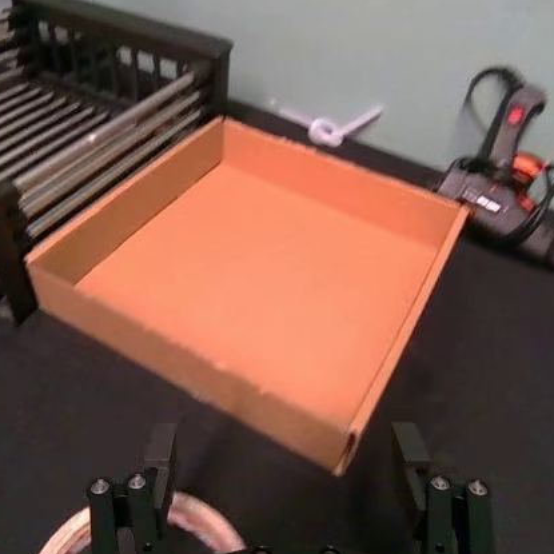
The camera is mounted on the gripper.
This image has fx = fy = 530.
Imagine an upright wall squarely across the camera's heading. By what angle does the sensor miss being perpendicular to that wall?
approx. 46 deg

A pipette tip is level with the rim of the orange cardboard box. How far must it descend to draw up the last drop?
approx. 37 millimeters

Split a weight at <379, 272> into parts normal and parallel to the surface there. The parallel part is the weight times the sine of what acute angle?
approx. 1 deg

